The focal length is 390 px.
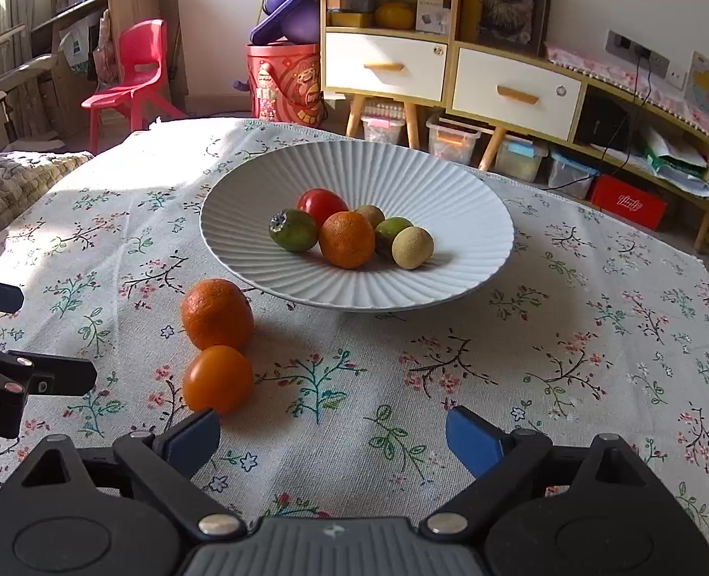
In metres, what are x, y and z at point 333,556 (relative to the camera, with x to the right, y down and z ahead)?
(-0.003, 0.039, 0.046)

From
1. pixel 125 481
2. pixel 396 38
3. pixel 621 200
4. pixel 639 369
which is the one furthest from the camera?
pixel 621 200

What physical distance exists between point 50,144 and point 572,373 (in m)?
1.978

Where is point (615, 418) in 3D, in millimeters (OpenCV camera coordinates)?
(159, 74, 185)

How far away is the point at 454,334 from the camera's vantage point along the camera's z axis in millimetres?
228

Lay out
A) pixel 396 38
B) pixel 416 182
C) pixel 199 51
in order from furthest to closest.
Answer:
pixel 199 51 → pixel 396 38 → pixel 416 182

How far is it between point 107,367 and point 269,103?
1190 mm

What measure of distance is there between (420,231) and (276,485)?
0.164m

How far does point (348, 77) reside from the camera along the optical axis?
1.059 metres

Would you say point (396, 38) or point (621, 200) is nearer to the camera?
point (396, 38)

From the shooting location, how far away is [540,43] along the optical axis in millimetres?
974

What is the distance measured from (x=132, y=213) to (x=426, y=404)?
29.8 centimetres

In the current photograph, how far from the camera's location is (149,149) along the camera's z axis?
1.311 ft

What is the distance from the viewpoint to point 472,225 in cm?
26.2

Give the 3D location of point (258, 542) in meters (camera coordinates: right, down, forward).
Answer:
(-0.014, 0.038, 0.048)

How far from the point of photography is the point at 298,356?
8.18 inches

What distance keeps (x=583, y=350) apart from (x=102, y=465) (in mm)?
264

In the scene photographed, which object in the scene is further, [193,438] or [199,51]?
[199,51]

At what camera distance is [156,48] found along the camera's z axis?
3.555ft

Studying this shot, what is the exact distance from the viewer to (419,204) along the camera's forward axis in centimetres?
29.6

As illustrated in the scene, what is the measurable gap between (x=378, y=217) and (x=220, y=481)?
0.642 ft

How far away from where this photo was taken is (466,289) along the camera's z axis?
19.1 cm

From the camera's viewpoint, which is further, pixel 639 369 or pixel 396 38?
pixel 396 38
